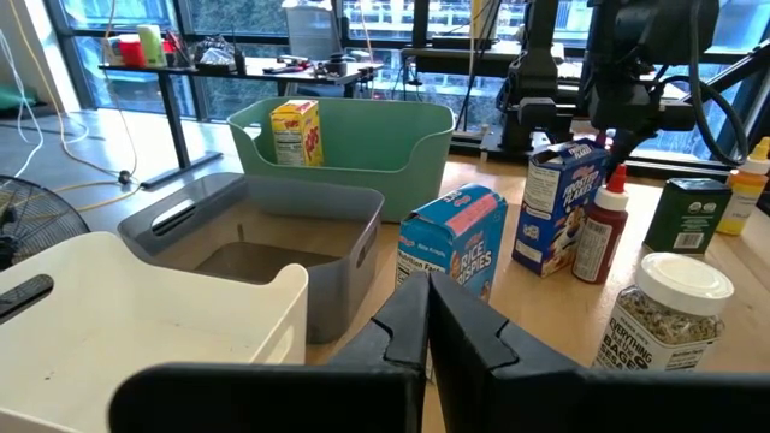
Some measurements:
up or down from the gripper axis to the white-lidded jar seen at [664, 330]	down
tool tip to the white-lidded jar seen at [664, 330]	186 mm
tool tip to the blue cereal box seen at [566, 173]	287 mm
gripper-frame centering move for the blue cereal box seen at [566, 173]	right: 148 mm, down: 24 mm
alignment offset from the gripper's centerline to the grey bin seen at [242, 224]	left: 177 mm, down: 99 mm
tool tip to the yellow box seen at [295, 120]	418 mm
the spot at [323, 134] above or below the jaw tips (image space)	above
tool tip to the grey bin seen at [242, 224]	375 mm
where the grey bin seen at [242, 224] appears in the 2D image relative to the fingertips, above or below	above
